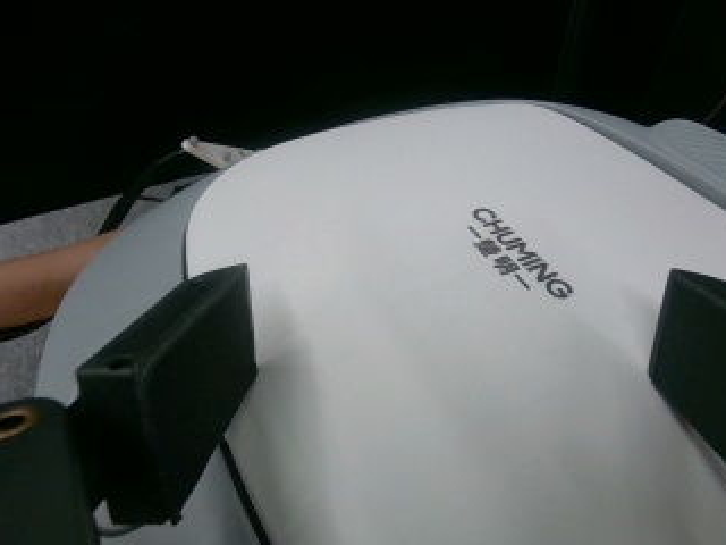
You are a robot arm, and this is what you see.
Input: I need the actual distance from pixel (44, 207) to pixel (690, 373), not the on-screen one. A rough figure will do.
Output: 1.5 metres.
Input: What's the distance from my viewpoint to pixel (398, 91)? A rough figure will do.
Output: 1.4 metres.
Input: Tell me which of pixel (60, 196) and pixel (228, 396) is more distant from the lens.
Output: Pixel (60, 196).
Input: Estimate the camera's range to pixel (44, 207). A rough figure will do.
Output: 1.3 metres.
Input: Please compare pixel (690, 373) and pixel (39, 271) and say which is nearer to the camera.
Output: Pixel (690, 373).
